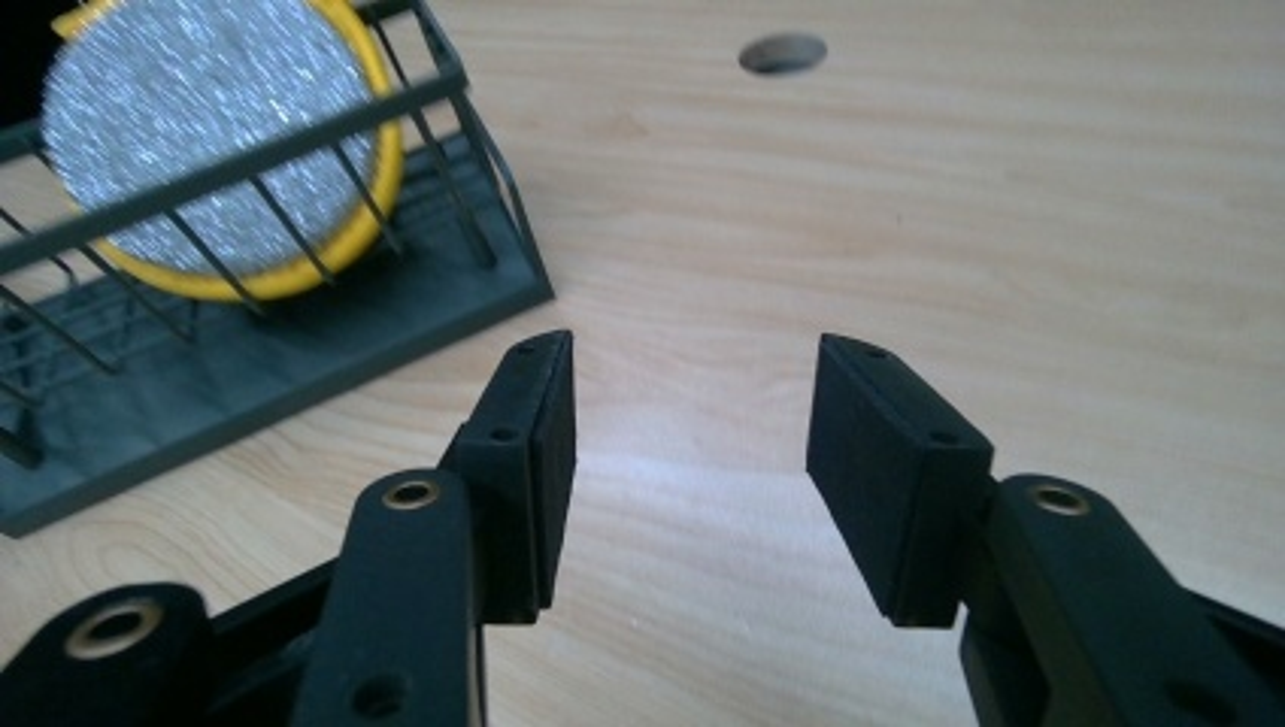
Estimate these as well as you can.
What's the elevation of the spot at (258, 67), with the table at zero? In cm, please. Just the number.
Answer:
10.1
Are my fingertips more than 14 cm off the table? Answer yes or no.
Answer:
No.
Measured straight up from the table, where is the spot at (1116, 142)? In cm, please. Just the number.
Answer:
0.0
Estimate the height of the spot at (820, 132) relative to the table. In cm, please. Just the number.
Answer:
0.0
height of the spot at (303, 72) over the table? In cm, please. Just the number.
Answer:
9.7
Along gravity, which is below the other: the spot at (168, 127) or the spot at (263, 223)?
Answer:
spot at (263, 223)
